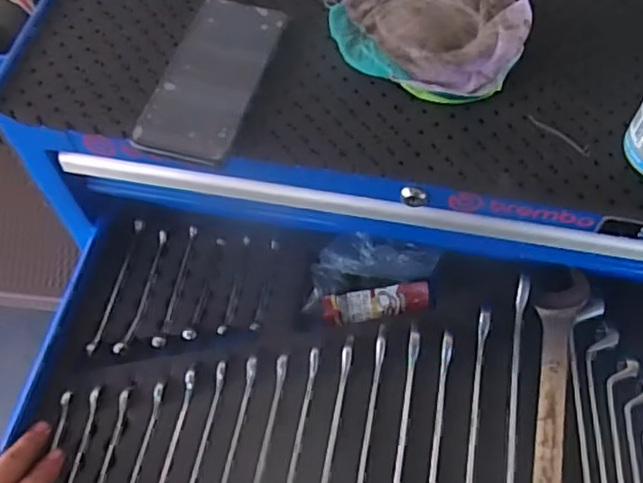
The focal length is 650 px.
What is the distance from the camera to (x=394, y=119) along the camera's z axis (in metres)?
0.51

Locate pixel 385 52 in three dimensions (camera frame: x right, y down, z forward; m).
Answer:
(0.051, -0.149, 0.523)

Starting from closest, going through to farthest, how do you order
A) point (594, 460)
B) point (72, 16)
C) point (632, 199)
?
point (632, 199), point (594, 460), point (72, 16)

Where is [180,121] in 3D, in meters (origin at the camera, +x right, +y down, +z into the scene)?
(-0.105, -0.089, 0.498)

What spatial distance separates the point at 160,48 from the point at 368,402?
0.34m

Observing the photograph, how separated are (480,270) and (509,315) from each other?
0.05m

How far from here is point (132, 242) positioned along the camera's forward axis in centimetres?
63.6

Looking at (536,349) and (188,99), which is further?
(536,349)

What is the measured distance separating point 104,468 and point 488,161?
39.2 cm

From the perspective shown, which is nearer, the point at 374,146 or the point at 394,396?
the point at 374,146

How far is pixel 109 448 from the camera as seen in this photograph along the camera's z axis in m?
0.54

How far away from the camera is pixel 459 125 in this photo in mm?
505

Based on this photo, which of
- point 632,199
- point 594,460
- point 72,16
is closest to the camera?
point 632,199

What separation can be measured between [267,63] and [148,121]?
106 mm

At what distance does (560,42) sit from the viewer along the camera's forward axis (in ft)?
1.80

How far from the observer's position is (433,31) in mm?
523

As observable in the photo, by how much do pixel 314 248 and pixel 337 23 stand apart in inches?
7.91

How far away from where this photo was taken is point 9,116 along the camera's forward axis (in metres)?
0.54

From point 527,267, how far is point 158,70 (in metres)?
0.36

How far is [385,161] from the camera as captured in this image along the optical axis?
19.39 inches

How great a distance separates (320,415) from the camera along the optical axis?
0.55 m

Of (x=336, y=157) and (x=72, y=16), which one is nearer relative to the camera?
(x=336, y=157)

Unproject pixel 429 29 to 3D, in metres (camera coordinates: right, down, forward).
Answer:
(0.086, -0.168, 0.524)
